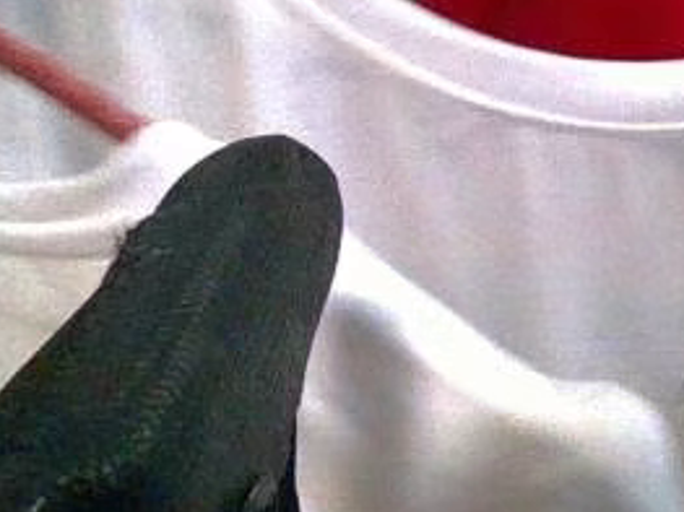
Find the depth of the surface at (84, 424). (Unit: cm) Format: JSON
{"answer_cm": 6.7}
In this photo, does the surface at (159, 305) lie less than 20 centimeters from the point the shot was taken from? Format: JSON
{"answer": true}
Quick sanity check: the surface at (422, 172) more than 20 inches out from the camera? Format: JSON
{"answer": false}
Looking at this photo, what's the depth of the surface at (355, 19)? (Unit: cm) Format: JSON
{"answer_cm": 26.4}
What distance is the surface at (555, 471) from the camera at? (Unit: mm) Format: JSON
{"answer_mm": 167}
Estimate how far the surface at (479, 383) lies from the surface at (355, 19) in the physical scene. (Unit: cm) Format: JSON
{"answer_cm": 12.8}
